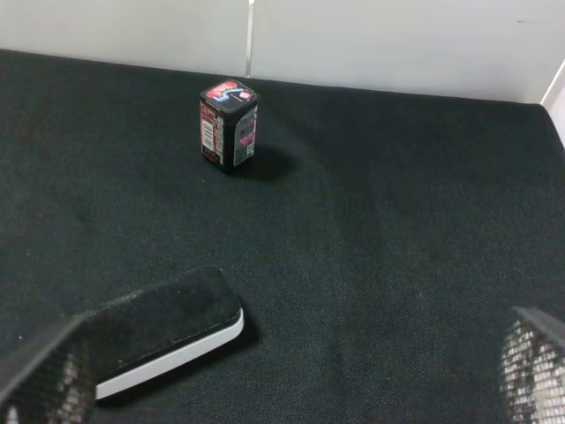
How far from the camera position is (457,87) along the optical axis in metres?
0.710

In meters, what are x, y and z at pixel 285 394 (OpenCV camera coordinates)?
(0.001, 0.131, 0.390)

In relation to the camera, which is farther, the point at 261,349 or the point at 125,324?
the point at 261,349

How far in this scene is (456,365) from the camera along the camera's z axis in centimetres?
42.3

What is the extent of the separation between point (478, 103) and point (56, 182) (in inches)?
19.93

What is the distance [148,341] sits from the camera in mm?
367

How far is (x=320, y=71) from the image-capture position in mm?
687

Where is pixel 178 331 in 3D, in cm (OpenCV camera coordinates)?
(-7.3, 8.3, 37.5)

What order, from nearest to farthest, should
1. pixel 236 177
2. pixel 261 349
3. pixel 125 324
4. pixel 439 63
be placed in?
pixel 125 324 → pixel 261 349 → pixel 236 177 → pixel 439 63

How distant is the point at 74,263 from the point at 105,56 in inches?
12.86

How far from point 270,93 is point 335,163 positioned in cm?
14.1

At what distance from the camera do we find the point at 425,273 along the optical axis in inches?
18.98

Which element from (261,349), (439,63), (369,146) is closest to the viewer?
(261,349)

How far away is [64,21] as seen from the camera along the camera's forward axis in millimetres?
638

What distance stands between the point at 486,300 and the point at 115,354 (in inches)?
12.14

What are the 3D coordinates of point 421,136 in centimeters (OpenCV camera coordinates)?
(15.9, -8.9, 62.5)

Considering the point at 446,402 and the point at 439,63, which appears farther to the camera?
the point at 439,63

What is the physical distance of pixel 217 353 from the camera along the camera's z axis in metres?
0.404

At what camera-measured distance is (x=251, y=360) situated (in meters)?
0.404

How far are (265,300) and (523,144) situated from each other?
38.8 cm

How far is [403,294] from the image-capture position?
46.2 centimetres

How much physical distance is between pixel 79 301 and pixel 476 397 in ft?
1.019

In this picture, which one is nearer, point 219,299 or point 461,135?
point 219,299
